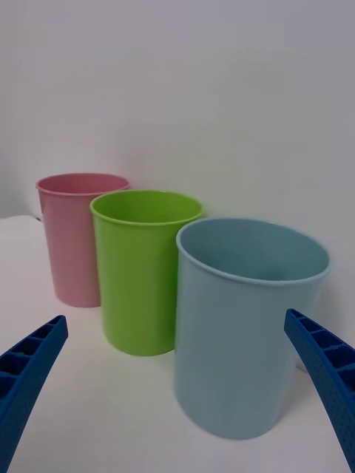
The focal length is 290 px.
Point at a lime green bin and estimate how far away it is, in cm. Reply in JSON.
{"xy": [136, 247], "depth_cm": 36.7}
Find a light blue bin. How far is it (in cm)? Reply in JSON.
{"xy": [233, 358], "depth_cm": 29.0}
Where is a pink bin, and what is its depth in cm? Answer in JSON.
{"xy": [66, 216], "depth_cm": 46.6}
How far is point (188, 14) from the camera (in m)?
0.41
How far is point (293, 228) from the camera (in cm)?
39.7
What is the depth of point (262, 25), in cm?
35.2
